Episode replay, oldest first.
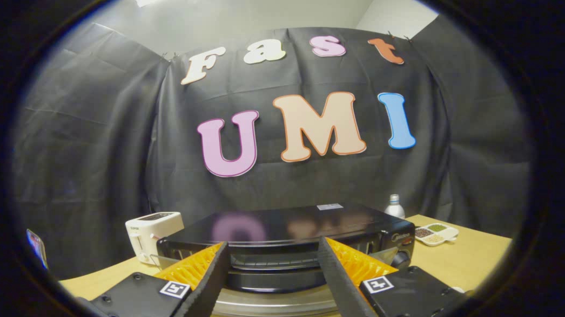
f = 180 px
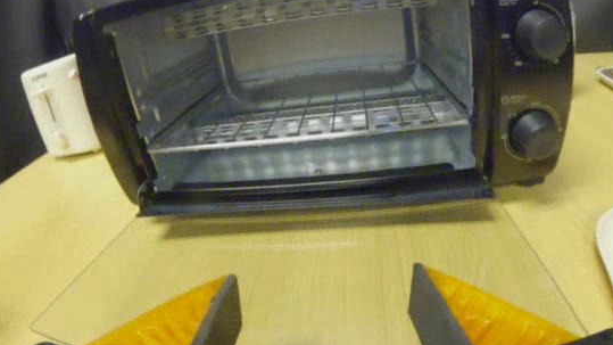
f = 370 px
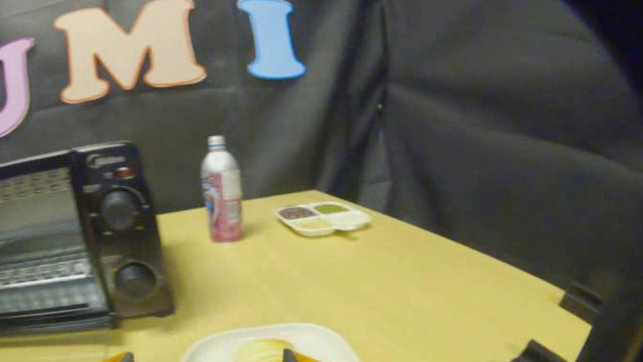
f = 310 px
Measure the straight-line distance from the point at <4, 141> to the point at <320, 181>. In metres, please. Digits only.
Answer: 0.868
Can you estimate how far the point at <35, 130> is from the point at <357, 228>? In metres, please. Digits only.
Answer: 0.775
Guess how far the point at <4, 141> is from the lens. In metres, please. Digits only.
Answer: 0.460
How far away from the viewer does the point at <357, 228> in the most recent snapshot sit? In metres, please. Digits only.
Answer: 0.592
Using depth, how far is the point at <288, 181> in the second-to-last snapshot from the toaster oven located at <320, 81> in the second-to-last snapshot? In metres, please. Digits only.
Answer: 0.208
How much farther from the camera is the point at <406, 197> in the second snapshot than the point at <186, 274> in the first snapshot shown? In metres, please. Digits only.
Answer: 0.190
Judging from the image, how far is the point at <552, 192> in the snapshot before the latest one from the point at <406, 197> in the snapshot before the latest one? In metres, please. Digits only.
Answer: 0.134
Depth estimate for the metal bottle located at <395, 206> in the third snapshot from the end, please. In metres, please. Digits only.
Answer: 0.391
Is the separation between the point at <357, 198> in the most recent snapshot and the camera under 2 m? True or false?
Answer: true
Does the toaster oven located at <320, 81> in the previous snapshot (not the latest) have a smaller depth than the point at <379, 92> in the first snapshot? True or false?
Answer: true
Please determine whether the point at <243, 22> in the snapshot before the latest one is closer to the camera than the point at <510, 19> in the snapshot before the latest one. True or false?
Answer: false
